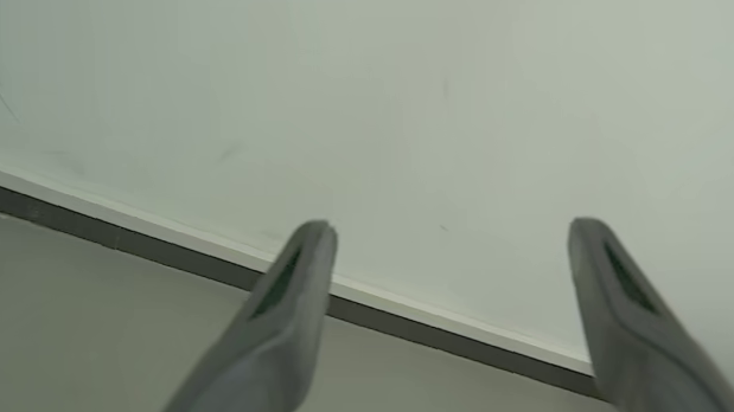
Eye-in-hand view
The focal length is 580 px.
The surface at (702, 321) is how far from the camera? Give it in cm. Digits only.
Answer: 79.4
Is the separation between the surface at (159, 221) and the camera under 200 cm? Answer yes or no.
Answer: yes
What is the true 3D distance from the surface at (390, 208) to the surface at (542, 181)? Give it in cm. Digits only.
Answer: 19.4
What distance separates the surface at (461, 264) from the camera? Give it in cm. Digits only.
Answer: 78.0
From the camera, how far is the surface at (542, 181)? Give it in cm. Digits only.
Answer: 69.9
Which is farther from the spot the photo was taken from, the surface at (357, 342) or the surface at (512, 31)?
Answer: surface at (357, 342)
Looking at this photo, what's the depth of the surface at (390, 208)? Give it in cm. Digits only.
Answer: 74.4
